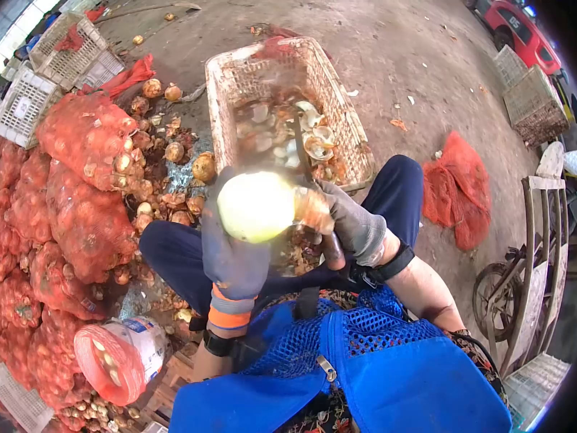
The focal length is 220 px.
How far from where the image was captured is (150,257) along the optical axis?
0.380 meters

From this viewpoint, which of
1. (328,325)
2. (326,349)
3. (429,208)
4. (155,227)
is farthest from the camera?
(429,208)

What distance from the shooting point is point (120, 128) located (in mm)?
605

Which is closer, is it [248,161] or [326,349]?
[326,349]

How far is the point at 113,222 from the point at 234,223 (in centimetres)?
68.2

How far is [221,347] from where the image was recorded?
0.259 meters

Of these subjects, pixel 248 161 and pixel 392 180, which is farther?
pixel 248 161

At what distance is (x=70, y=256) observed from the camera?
1.627ft

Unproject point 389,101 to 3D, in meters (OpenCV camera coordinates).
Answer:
(0.444, -0.485, 0.781)

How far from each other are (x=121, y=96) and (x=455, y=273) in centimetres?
183.7

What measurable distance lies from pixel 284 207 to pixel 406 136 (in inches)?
30.76

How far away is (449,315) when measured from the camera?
23.5 cm

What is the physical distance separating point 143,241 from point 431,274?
51.8 cm

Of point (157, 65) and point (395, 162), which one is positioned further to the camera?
point (157, 65)

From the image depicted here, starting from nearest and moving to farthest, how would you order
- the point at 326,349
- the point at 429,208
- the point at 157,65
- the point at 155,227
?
the point at 326,349 → the point at 155,227 → the point at 429,208 → the point at 157,65

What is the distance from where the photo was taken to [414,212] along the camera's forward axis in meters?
0.373

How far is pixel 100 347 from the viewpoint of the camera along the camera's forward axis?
45.6 cm

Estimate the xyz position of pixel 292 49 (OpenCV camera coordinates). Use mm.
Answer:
(29, -532, 561)

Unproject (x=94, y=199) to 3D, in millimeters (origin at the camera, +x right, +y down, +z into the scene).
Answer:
(-682, -65, 559)

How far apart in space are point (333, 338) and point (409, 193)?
30.4cm

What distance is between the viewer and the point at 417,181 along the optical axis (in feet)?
1.219

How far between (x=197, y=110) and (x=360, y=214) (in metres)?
0.862

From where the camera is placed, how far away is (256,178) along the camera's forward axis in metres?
0.241
